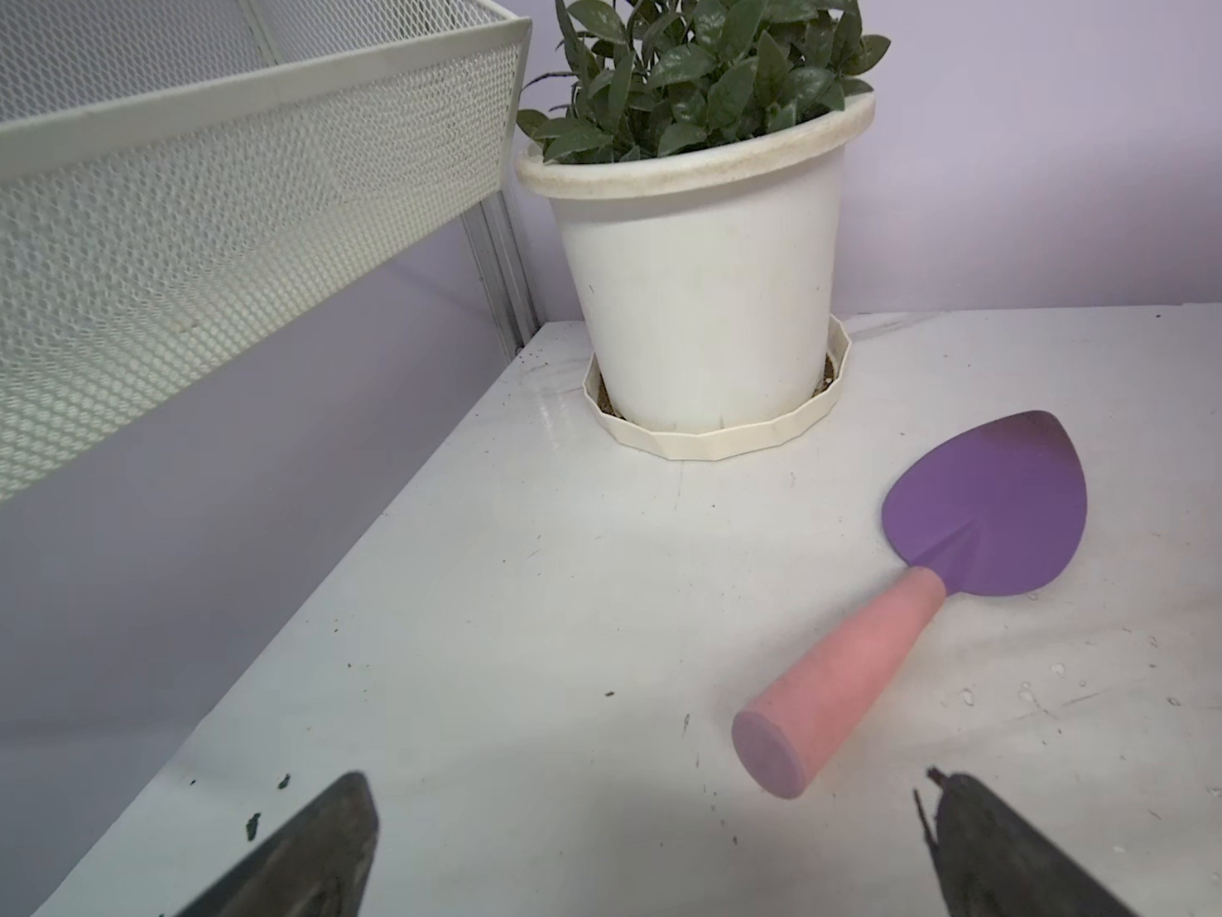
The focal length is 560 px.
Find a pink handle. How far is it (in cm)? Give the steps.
Pixel: (796, 722)
Endpoints: (810, 649), (874, 700)
Apparent span = √((874 − 810)² + (700 − 649)²) = 82 px
Real span ≈ 2.5 cm
Distance from the camera = focal length × real span ÷ apparent span = 560 × 2.5 ÷ 82 = 17.1 cm
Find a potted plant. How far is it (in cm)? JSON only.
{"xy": [685, 163], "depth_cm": 20.5}
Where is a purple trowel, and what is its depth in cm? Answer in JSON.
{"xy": [983, 512], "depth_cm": 23.7}
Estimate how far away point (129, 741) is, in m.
0.235
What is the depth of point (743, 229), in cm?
22.7
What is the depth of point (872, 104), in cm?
23.0
